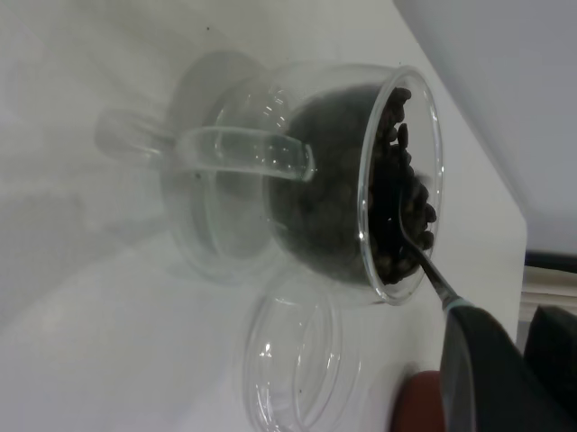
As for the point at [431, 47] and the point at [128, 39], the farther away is the point at [431, 47].
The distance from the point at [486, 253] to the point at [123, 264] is 56 centimetres.
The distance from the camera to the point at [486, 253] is 67 centimetres.
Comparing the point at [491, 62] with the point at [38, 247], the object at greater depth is the point at [491, 62].
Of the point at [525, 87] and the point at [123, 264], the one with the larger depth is the point at [525, 87].
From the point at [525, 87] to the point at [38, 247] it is 44 centimetres.
